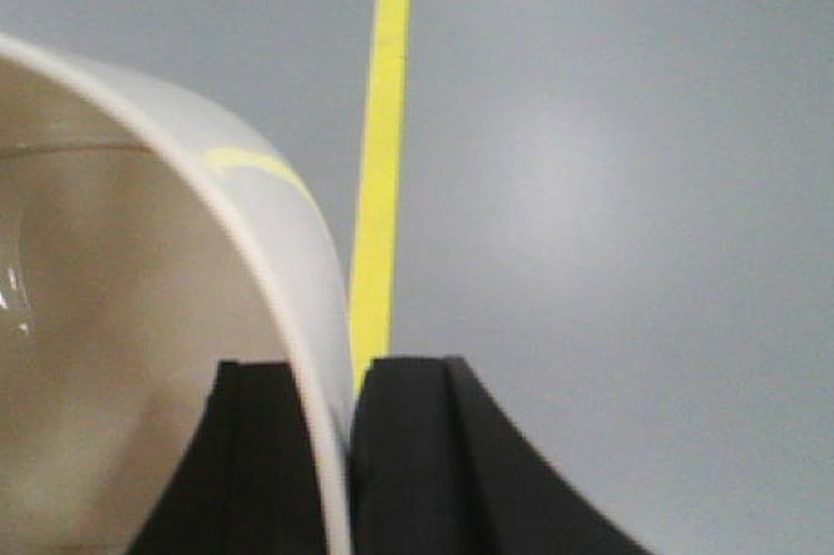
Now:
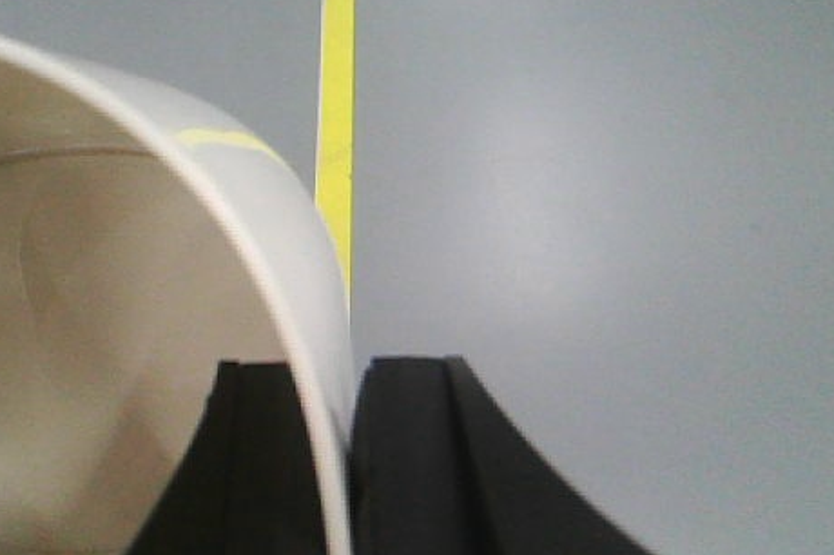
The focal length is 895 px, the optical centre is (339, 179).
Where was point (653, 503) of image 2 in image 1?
[679, 354]
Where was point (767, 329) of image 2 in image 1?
[797, 221]
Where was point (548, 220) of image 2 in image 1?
[599, 120]
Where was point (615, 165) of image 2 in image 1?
[665, 78]
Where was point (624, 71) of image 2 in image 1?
out of view
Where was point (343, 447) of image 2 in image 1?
on the gripper
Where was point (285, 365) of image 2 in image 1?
on the gripper
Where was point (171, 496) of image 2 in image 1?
on the gripper
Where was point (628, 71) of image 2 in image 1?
out of view
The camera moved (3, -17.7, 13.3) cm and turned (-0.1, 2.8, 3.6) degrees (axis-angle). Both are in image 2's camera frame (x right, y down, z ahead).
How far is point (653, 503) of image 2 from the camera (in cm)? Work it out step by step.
Match in image 1: (679, 354)
Lens distortion: small
With the camera's turn undone = (679, 354) rotated by (0.1, -2.8, -3.6) degrees = (640, 329)
Disparity in y = 329 − 503 = -174 px
Pixels from centre = 329 − 179 = 150 px
Depth = (focal length × move down − pixels from centre × move ahead) ÷ disparity = (895 × (-17.7) − 150 × 13.3) ÷ (-174) = (-15841.5 − 1995) ÷ (-174) = -17836.5 ÷ (-174) = 102.5 cm
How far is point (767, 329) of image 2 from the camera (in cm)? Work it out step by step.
Match in image 1: (797, 221)
Lens distortion: small
With the camera's turn undone = (797, 221) rotated by (0.1, -2.8, -3.6) degrees = (745, 192)
Disparity in y = 192 − 329 = -137 px
Pixels from centre = 192 − 179 = 13 px
Depth = (focal length × move down − pixels from centre × move ahead) ÷ disparity = (895 × (-17.7) − 13 × 13.3) ÷ (-137) = (-15841.5 − 172.9) ÷ (-137) = -16014.4 ÷ (-137) = 116.9 cm
